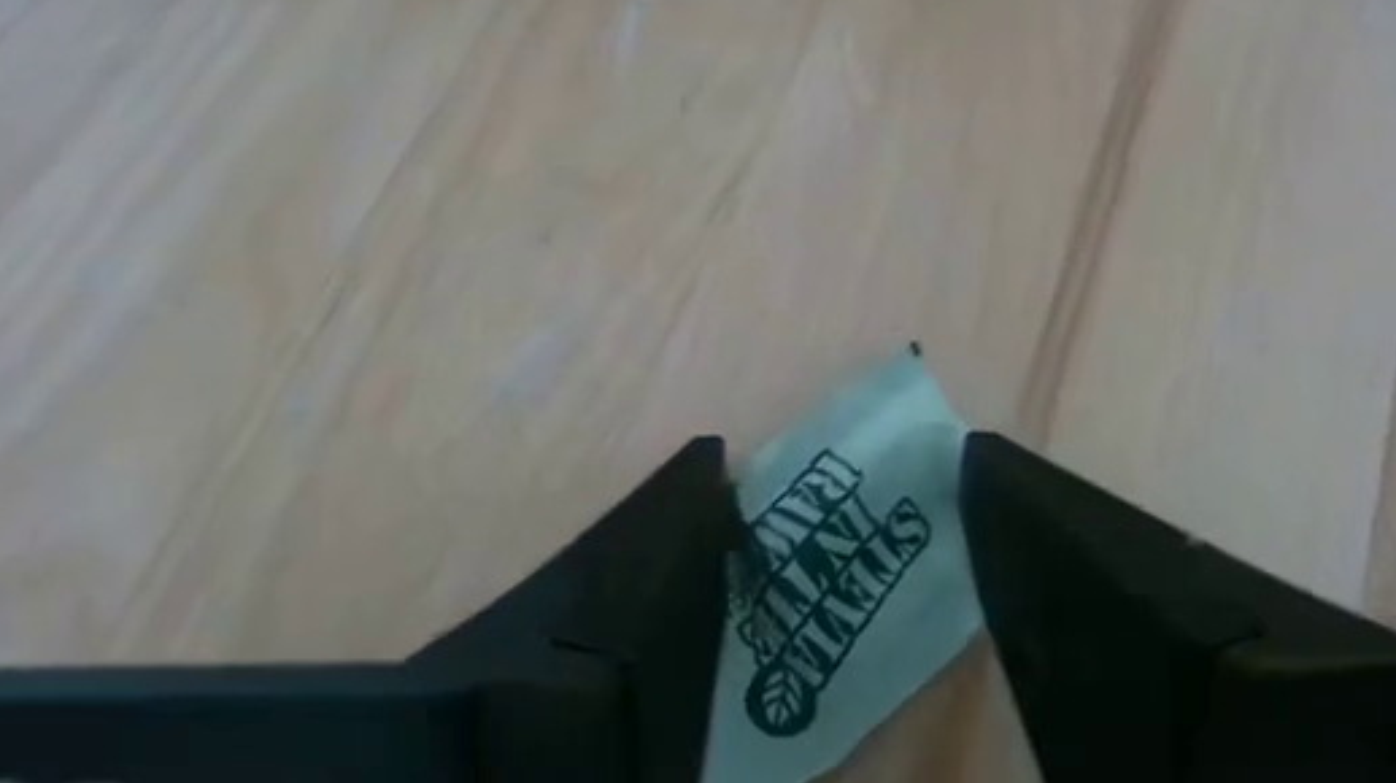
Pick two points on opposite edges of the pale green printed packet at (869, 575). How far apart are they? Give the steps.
True size ≈ 2.5 cm
Endpoints: (731, 558), (975, 589)
Size in the image = √((975 - 731)² + (589 - 558)²) = 246 px
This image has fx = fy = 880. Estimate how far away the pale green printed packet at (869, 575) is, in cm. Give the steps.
Distance from the camera = focal length × true size / size in the image = 880 × 2.5 / 246 = 8.9 cm
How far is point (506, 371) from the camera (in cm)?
9.9
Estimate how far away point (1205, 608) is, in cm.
6.3
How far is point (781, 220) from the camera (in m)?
0.103
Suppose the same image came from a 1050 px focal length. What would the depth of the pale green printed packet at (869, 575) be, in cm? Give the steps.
Distance from the camera = focal length × true size / size in the image = 1050 × 2.5 / 246 = 10.7 cm
